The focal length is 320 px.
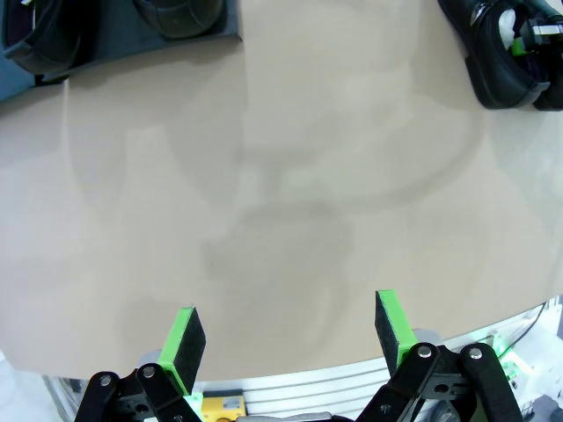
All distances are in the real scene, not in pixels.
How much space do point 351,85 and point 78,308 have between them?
0.43 m

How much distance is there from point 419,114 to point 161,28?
0.29 metres

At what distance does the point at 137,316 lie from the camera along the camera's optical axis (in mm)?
347

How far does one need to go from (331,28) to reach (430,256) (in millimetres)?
297

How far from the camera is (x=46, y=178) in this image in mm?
319

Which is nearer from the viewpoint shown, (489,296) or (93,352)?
(93,352)

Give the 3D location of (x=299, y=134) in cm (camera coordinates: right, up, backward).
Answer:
(1.8, 8.9, -33.5)

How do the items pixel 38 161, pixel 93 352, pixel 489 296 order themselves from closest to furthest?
pixel 38 161
pixel 93 352
pixel 489 296

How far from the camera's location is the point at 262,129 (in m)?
0.33

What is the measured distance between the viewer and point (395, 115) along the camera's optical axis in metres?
0.34

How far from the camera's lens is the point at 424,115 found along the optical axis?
341mm

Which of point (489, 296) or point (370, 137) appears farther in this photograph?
point (489, 296)

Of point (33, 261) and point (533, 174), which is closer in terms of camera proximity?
point (33, 261)

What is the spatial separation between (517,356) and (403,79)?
1.991ft

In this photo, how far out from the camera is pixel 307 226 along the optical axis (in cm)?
34.7

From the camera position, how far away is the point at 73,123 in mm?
314

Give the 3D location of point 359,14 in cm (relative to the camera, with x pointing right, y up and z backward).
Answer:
(9.1, 24.2, -32.2)

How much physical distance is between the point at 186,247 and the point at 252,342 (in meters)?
0.14

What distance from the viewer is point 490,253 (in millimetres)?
369

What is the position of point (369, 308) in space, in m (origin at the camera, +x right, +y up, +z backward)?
(0.103, -0.110, -0.364)

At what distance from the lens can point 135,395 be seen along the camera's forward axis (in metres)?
0.08

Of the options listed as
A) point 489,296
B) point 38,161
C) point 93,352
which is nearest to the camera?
point 38,161

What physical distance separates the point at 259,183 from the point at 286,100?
0.10 metres
